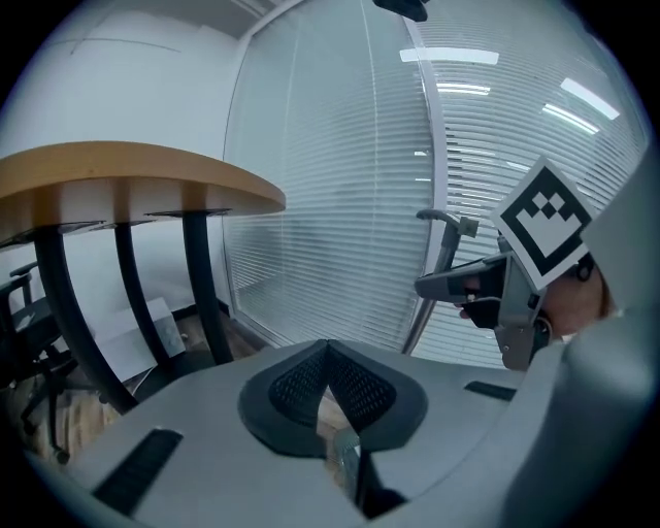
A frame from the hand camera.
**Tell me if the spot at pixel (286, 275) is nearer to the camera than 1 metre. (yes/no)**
Yes.

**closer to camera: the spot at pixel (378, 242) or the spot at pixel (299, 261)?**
spot at pixel (378, 242)

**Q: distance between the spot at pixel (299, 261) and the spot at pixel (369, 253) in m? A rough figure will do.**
0.26

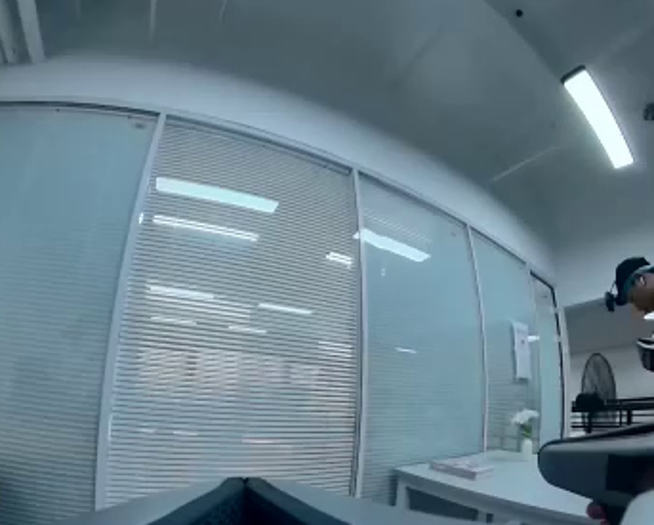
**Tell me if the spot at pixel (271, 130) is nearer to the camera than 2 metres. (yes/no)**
Yes.

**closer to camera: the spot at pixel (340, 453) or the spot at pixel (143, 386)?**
spot at pixel (143, 386)

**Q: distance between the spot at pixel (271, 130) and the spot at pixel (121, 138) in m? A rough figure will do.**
0.68

